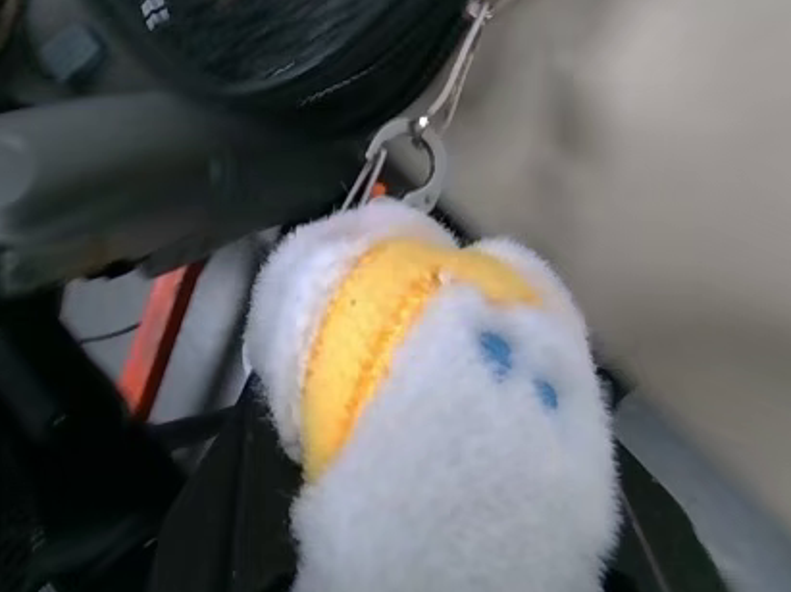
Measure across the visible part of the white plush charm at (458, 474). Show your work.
True size ≈ 2.7 cm
Opposite edges: (304, 485), (613, 465)
Apparent size = √((613 − 304)² + (485 − 465)²) = 310 px
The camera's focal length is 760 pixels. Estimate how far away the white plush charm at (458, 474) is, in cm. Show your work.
Depth = focal length × true size ÷ apparent size = 760 × 2.7 ÷ 310 = 6.6 cm
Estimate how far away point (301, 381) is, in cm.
6.9
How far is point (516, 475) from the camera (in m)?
0.061
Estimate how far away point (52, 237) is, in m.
0.361
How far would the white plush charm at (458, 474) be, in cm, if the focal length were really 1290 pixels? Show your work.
Depth = focal length × true size ÷ apparent size = 1290 × 2.7 ÷ 310 = 11.2 cm
